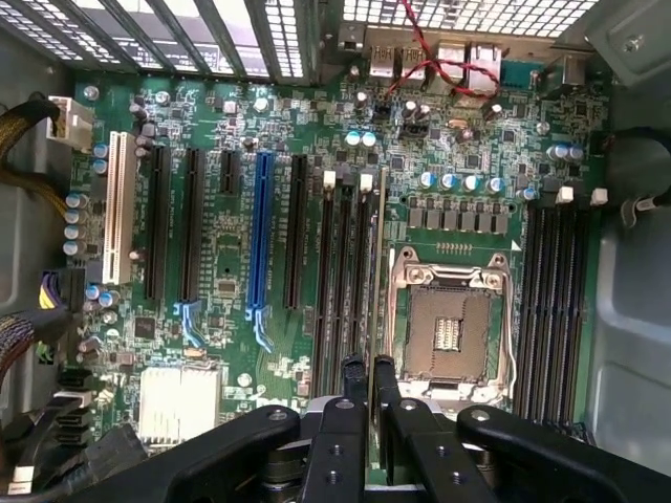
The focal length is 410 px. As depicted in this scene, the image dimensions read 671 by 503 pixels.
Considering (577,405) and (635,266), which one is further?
(577,405)

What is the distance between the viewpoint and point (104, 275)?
0.754ft

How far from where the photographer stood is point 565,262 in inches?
9.78

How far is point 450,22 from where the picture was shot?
20.3 cm

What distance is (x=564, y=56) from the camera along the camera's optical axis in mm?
224

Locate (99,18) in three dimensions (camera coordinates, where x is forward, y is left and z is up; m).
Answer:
(0.183, 0.105, 0.107)

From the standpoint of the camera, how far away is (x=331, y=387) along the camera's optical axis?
24.7 centimetres

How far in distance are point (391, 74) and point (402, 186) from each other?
63 millimetres

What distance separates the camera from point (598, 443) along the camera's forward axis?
0.24 meters

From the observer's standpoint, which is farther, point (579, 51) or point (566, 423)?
point (566, 423)

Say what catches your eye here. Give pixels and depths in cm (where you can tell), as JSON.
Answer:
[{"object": "silver-framed square processor socket", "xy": [454, 330], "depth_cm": 25.0}, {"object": "ram", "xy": [376, 262]}, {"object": "green motherboard", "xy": [224, 225], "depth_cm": 24.7}]

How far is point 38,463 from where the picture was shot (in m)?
0.21

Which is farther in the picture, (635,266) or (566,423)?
(566,423)

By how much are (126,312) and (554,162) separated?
0.28 meters

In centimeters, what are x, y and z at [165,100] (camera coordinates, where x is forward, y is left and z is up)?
(24.1, 10.0, 9.2)

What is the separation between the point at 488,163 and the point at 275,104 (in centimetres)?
13.3

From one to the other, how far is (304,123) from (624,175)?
0.19m

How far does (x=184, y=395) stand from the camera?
0.784 ft
